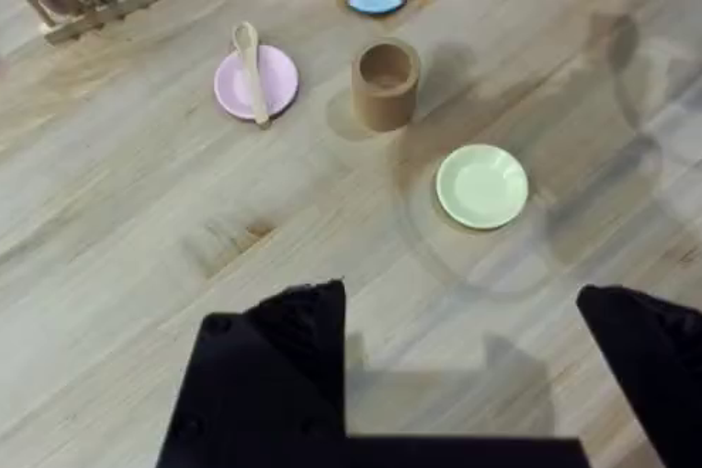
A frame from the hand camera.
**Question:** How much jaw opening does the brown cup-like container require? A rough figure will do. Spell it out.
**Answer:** Six centimetres

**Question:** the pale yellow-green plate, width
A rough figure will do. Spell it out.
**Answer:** Eight centimetres

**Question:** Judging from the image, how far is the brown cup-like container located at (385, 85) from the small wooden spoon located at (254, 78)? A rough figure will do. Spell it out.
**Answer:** Twelve centimetres

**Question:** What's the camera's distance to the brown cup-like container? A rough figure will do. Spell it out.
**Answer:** Forty-seven centimetres

